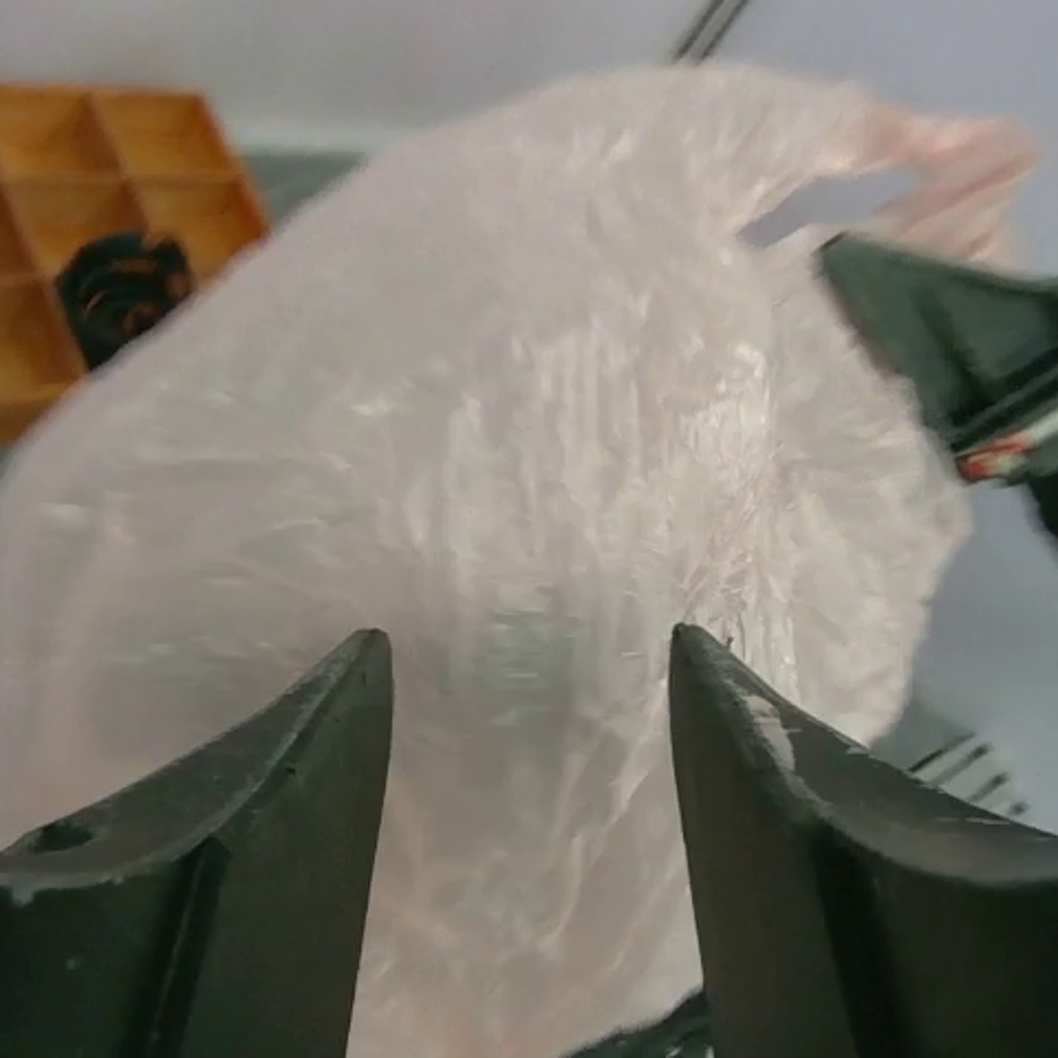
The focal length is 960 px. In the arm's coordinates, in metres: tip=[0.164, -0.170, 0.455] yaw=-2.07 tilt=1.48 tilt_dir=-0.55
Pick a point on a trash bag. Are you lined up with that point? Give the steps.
Trash bag: at (417, 472)
Going straight down, the gripper lands at: (430, 735)
Offset right in the picture ≈ -0.012 m
Offset up in the picture ≈ 0.046 m
Picture right, in the arm's axes = (cos(yaw), sin(yaw)) = (cos(-2.07), sin(-2.07)) = (-0.479, -0.878)
Picture up, in the arm's axes = (-sin(yaw), cos(yaw)) = (0.878, -0.479)
Move = offset right × picture right + offset up × picture up = -0.012 × (-0.479, -0.878) + 0.046 × (0.878, -0.479) = (0.046, -0.011) m
Target = tip + move = (0.164, -0.170) + (0.046, -0.011) = (0.210, -0.181) m
Distance to move = √(0.046² + (-0.011)²) = 0.047 m
Lined up (within 0.02 m)? 0.047 ≥ 0.02, so no
